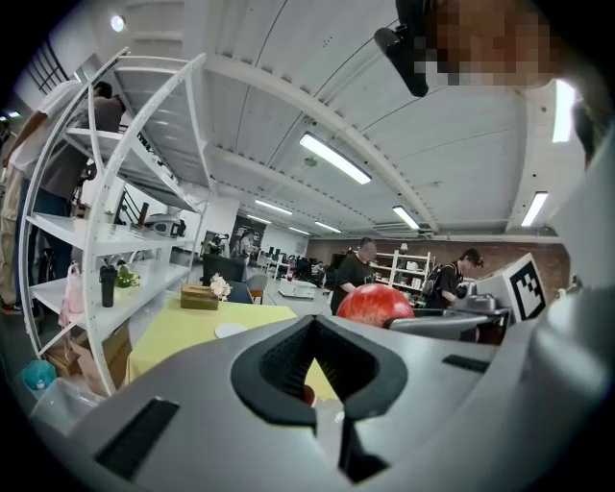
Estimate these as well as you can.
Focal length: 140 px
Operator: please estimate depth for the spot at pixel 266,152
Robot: About 2.41 meters.
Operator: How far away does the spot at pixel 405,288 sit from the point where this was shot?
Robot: Roughly 3.74 meters.
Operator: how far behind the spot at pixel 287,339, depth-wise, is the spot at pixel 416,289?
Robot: About 3.25 meters.
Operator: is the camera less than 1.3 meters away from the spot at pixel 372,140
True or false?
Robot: False.
